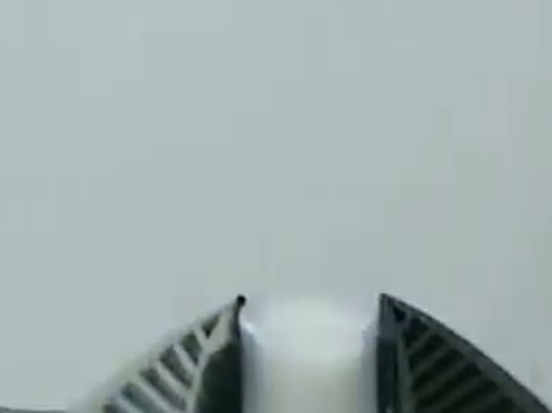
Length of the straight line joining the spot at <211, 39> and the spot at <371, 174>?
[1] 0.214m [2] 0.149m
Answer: 2
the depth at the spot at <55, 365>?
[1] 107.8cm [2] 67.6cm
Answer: 2
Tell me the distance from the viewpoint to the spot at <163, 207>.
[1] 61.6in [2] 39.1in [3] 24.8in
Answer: 3
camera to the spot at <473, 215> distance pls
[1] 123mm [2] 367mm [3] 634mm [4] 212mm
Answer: 3
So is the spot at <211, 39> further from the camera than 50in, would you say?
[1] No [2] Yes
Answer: 1
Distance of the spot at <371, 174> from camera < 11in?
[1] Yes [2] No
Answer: 2
